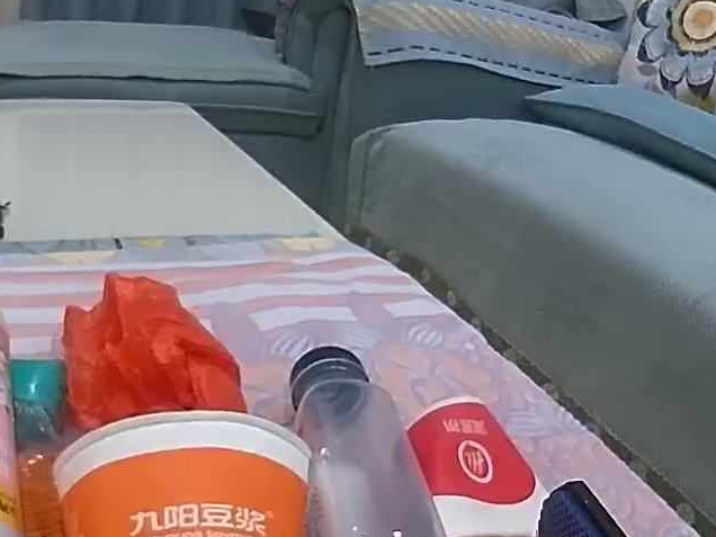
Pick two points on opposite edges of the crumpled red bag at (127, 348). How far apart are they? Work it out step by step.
Real size ≈ 7.5 cm
Opposite edges: (63, 357), (216, 338)
Apparent size = √((216 − 63)² + (357 − 338)²) = 154 px
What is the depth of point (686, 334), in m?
0.62
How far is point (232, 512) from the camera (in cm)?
22.2
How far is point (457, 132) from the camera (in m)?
1.10
